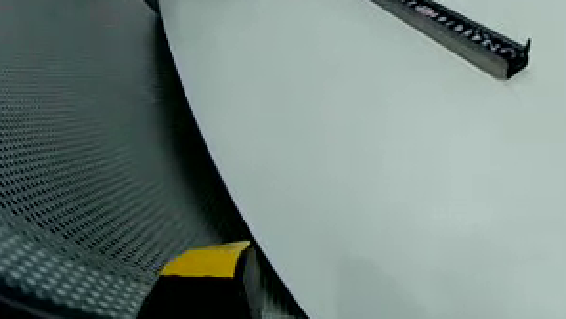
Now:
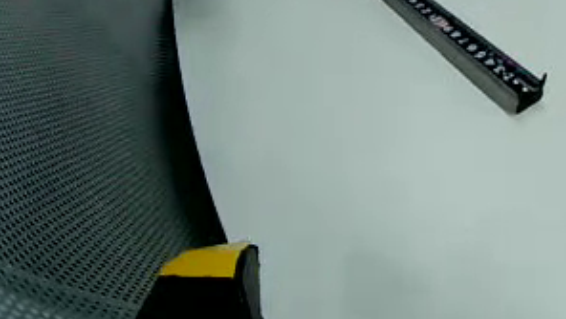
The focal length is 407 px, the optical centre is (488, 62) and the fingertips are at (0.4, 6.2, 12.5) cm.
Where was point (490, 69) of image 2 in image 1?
[477, 43]
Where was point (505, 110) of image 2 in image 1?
[494, 77]
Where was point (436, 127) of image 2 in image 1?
[433, 98]
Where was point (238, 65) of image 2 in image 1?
[233, 73]
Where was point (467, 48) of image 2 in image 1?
[454, 29]
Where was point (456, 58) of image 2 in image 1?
[443, 38]
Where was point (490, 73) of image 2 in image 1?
[478, 47]
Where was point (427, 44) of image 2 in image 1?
[414, 30]
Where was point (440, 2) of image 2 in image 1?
out of view
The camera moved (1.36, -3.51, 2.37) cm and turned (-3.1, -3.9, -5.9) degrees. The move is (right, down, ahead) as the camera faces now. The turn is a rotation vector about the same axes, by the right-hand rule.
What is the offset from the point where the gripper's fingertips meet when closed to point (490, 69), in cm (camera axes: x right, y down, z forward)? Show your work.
In image 1: (477, 43)
Lens distortion: small
Without the rotation = (477, 43) rotated by (3.1, 3.9, 5.9) degrees = (508, 21)
Shift in y = 21 − 69 = -48 px
Pixels from centre = 21 − 62 = -41 px
Depth = (focal length × move down − pixels from centre × move ahead) ÷ shift = (407 × (-3.51) − (-41) × 2.37) ÷ (-48) = (-1428.57 − (-97.17)) ÷ (-48) = -1331.4 ÷ (-48) = 27.7 cm
Right of the camera = (x − centre x) × depth ÷ focal length = (490 − 488) × 27.7 ÷ 407 = 0.1 cm
Down from the camera = (y − centre y) × depth ÷ focal length = (69 − 62) × 27.7 ÷ 407 = 0.5 cm
From the fingertips = (right, down, depth) − fingertips = (0.1, 0.5, 27.7) − (0.4, 6.2, 12.5) = (-0.3, -5.7, 15.2) cm
Between the fingers? no
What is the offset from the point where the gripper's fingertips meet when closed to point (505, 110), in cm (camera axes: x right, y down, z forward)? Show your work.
In image 1: (494, 77)
Lens distortion: small
Without the rotation = (494, 77) rotated by (3.1, 3.9, 5.9) degrees = (521, 57)
Shift in y = 57 − 110 = -53 px
Pixels from centre = 57 − 62 = -5 px
Depth = (focal length × move down − pixels from centre × move ahead) ÷ shift = (407 × (-3.51) − (-5) × 2.37) ÷ (-53) = (-1428.57 − (-11.85)) ÷ (-53) = -1416.72 ÷ (-53) = 26.7 cm
Right of the camera = (x − centre x) × depth ÷ focal length = (505 − 488) × 26.7 ÷ 407 = 1.1 cm
Down from the camera = (y − centre y) × depth ÷ focal length = (110 − 62) × 26.7 ÷ 407 = 3.1 cm
From the fingertips = (right, down, depth) − fingertips = (1.1, 3.1, 26.7) − (0.4, 6.2, 12.5) = (0.7, -3.1, 14.2) cm
Between the fingers? no
